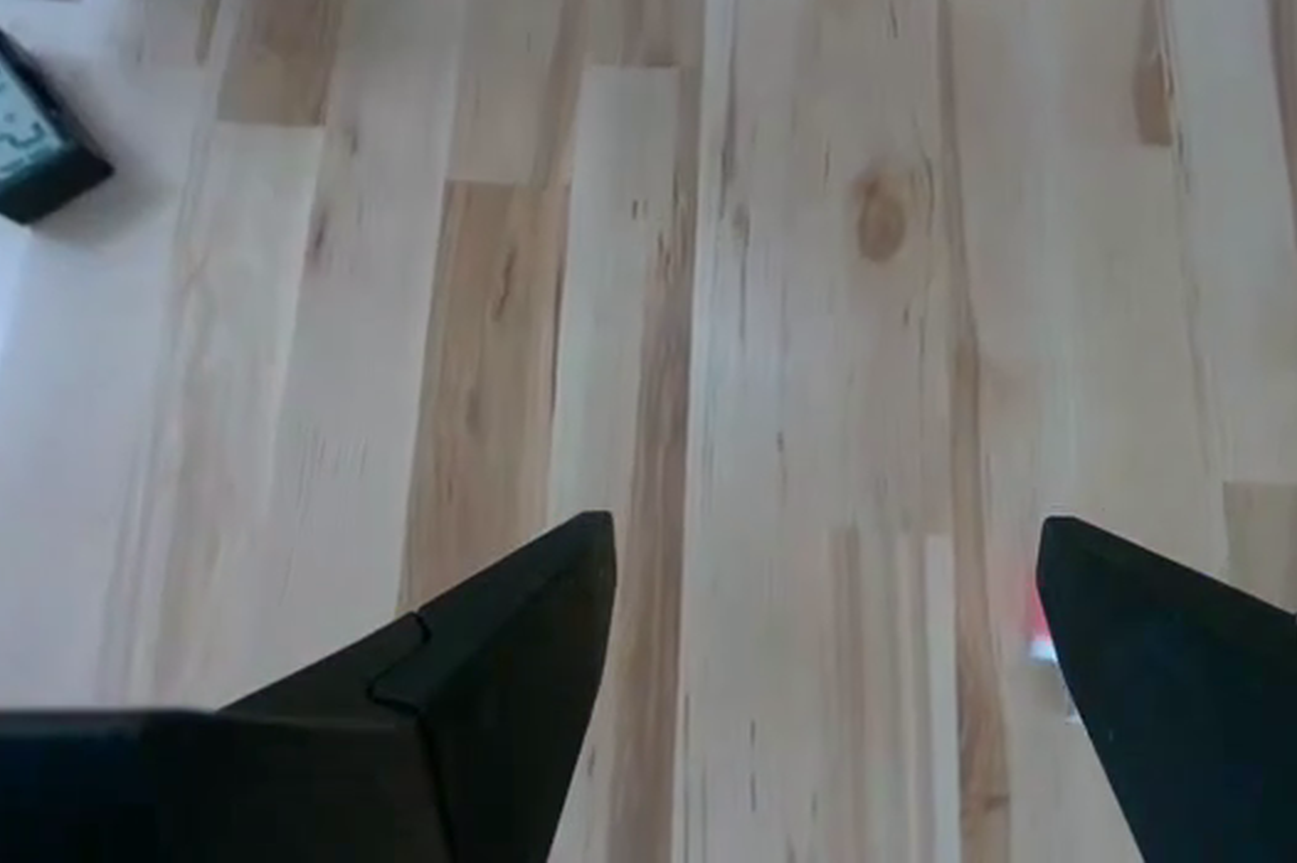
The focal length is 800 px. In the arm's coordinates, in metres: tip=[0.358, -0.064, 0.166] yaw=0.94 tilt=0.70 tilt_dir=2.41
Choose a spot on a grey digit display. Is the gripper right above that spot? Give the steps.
Grey digit display: at (6, 126)
Where the gripper would land: (751, 649)
Gap right in the picture: about -0.247 m
Gap up in the picture: about 0.162 m
Picture right, in the arm's axes = (cos(yaw), sin(yaw)) = (cos(0.94), sin(0.94)) = (0.590, 0.808)
Picture up, in the arm's axes = (-sin(yaw), cos(yaw)) = (-0.808, 0.590)
Move = gap right * picture right + gap up * picture up = -0.247 * (0.590, 0.808) + 0.162 * (-0.808, 0.590) = (-0.277, -0.104) m
Goal = tip + move = (0.358, -0.064) + (-0.277, -0.104) = (0.081, -0.168) m
Length of the move = sqrt((-0.277)^2 + (-0.104)^2) = 0.296 m
Lined up (within 0.02 m)? 0.296 >= 0.02, so no
